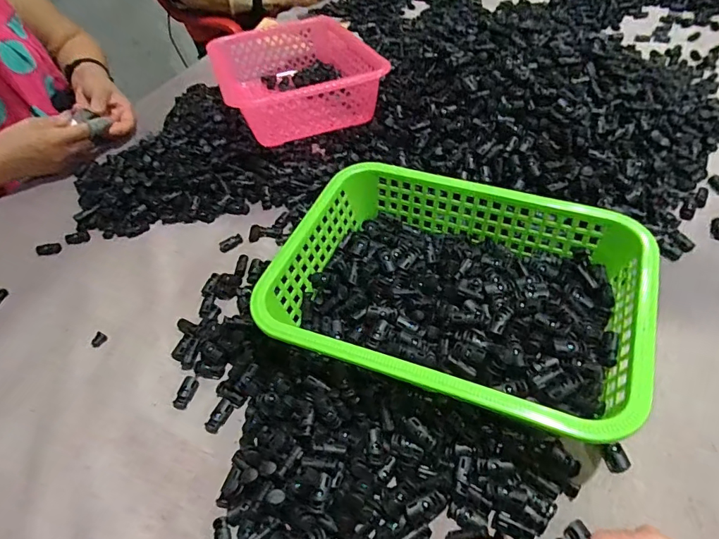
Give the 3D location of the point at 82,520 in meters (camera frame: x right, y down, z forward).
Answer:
(-0.204, 0.185, 0.335)

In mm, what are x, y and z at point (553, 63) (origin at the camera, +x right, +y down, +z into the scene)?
(231, -245, 540)

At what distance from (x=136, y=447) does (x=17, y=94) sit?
0.66 meters

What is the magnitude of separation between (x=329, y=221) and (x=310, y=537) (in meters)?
0.27

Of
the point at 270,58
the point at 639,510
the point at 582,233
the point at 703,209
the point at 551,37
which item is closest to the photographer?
the point at 639,510

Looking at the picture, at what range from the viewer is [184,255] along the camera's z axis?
20.91 inches

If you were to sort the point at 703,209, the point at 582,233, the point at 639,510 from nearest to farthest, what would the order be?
the point at 639,510 → the point at 582,233 → the point at 703,209

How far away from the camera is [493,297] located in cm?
39.0

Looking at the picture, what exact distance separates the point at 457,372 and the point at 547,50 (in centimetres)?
42.7

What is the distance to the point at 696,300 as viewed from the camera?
433 millimetres

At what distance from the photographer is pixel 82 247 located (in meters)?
0.56

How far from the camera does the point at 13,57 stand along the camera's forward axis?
72.6 cm

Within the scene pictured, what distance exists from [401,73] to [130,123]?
0.44 meters

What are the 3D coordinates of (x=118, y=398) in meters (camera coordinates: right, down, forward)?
(-0.215, 0.115, 0.403)

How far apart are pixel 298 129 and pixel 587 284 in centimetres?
41.1

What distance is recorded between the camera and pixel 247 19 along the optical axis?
119.9cm

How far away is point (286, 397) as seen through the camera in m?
0.37

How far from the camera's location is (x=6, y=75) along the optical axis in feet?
2.33

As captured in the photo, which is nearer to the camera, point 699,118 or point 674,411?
point 674,411

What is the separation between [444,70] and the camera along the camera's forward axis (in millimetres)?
584

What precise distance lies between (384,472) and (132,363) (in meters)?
0.26

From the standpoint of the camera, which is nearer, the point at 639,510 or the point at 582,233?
the point at 639,510
